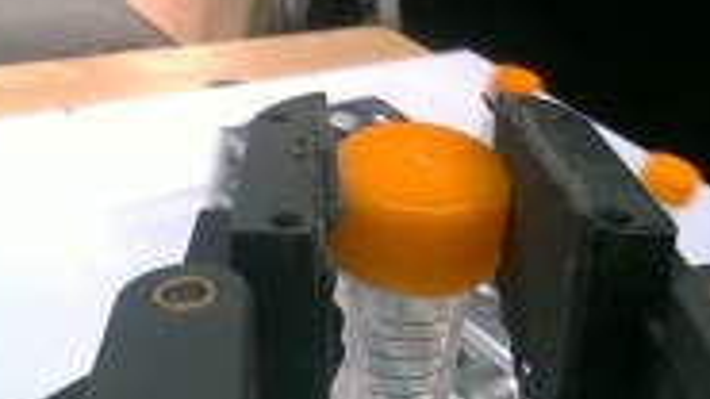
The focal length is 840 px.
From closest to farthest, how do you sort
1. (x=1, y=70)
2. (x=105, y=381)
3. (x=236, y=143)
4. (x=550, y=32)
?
(x=105, y=381) → (x=236, y=143) → (x=1, y=70) → (x=550, y=32)

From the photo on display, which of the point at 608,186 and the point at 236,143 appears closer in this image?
the point at 608,186

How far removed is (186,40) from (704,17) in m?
1.38

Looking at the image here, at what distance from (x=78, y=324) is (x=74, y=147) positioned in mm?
145

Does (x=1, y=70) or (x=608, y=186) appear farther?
(x=1, y=70)

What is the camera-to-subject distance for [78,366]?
12.90 inches

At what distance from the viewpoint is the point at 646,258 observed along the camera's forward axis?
78 millimetres

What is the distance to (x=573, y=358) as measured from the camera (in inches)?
3.20

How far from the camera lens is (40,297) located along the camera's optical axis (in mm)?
353

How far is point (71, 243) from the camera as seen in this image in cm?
38.9

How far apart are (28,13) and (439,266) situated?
2.30m

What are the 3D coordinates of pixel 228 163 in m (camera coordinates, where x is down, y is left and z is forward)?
(-0.017, 0.057, 0.373)

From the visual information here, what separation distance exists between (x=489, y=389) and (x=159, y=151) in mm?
255

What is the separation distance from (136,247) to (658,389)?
347mm

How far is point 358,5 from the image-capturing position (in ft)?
5.50

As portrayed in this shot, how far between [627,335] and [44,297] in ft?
1.04

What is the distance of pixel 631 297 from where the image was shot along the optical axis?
3.11 inches

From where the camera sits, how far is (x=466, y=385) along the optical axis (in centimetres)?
30.8

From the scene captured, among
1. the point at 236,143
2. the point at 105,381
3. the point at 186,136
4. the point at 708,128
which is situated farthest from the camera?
the point at 708,128

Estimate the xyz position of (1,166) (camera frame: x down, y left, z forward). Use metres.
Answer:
(-0.017, 0.184, 0.426)

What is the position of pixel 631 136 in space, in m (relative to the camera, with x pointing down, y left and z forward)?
(-0.100, -0.431, 1.316)

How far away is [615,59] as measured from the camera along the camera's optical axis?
4.298 ft
